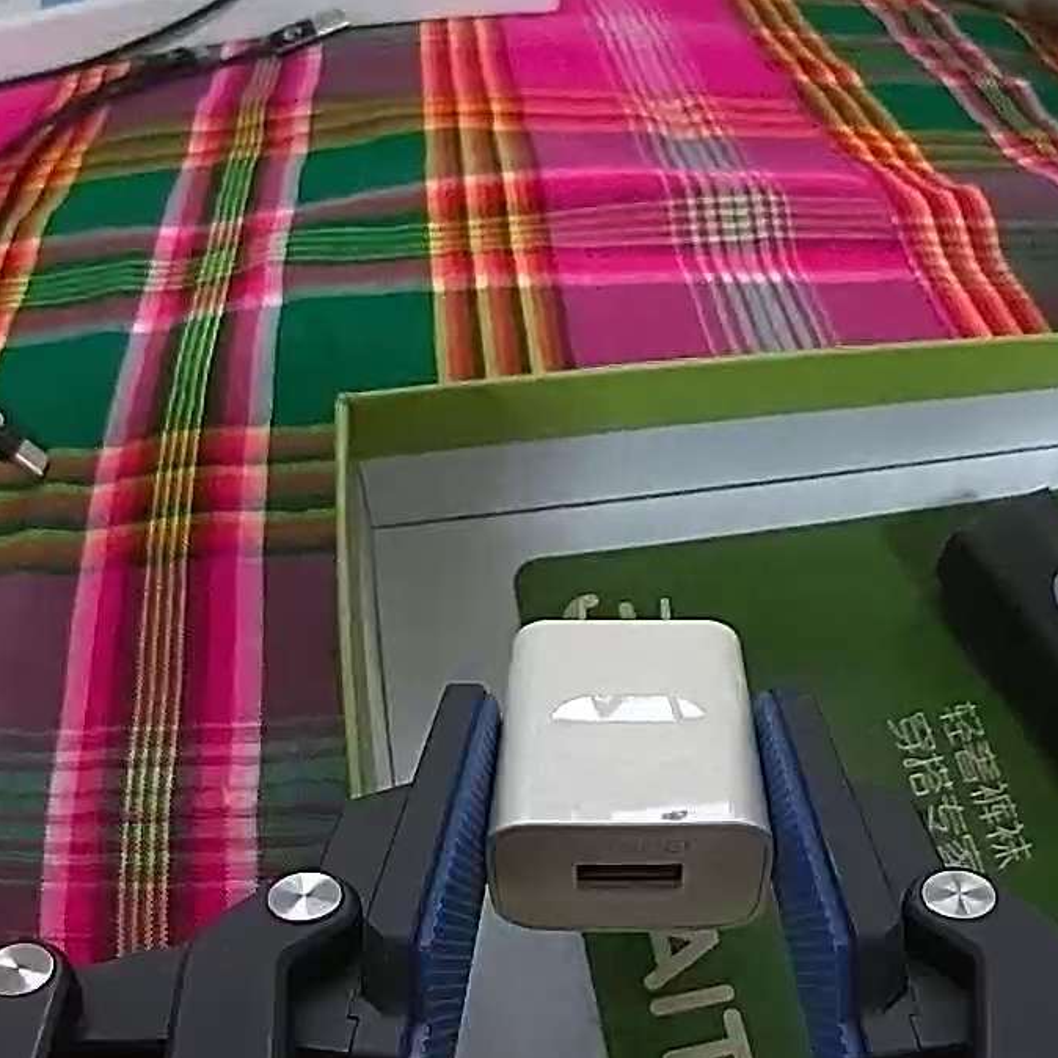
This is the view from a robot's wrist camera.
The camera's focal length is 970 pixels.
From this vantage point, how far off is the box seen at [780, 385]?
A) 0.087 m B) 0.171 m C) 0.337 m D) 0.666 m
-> B
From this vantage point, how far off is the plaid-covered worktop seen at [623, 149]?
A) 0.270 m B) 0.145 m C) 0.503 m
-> A
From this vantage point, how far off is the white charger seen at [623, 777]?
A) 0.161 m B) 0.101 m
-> B
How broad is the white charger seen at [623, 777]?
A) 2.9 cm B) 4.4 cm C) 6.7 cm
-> A
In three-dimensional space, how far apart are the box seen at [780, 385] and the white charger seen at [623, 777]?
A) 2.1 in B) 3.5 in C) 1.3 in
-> B
